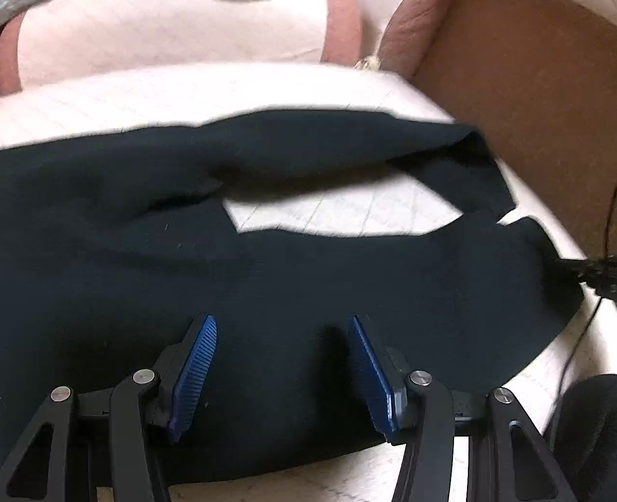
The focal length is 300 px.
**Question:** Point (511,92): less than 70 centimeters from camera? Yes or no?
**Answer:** yes

